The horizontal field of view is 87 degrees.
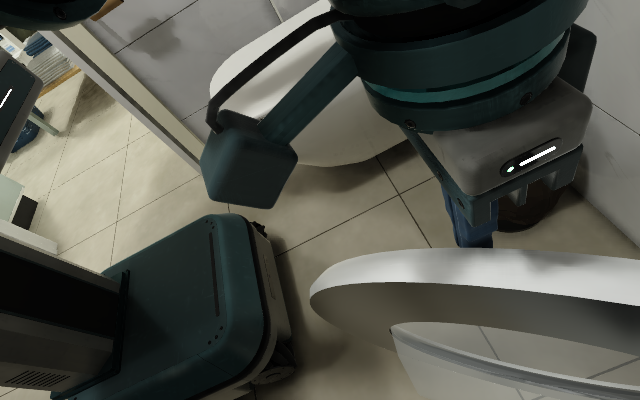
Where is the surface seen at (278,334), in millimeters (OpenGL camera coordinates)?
(-104, -338, -844)

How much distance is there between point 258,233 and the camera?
3.354 feet

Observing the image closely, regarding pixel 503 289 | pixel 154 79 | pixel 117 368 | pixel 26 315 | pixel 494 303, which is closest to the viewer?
pixel 503 289

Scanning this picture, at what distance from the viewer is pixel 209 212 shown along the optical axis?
136.8 centimetres

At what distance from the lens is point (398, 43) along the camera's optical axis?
0.08m

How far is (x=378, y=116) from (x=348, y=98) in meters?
0.12

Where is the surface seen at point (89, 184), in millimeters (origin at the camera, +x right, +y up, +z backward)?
(-1307, 88, -1903)

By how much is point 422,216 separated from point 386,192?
0.483 ft

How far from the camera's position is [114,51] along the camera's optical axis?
1.05 meters

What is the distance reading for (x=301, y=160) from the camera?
0.92 meters

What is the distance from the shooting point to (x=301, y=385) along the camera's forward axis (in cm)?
86.6

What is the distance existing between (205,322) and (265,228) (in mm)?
472

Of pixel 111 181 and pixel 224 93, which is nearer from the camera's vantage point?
pixel 224 93

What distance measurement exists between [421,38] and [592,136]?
827 mm

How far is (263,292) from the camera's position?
2.783ft

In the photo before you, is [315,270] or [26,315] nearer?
[26,315]

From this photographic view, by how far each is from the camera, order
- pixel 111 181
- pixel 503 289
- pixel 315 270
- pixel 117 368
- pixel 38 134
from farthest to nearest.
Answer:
pixel 38 134 > pixel 111 181 > pixel 315 270 > pixel 117 368 > pixel 503 289

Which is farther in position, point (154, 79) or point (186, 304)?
point (154, 79)

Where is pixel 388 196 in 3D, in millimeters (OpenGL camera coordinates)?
(218, 11, -1067)

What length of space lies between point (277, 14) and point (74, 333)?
0.99 metres

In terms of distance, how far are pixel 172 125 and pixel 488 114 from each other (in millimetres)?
1344

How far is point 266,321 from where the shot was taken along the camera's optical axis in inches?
31.42

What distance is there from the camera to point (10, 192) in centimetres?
190.7
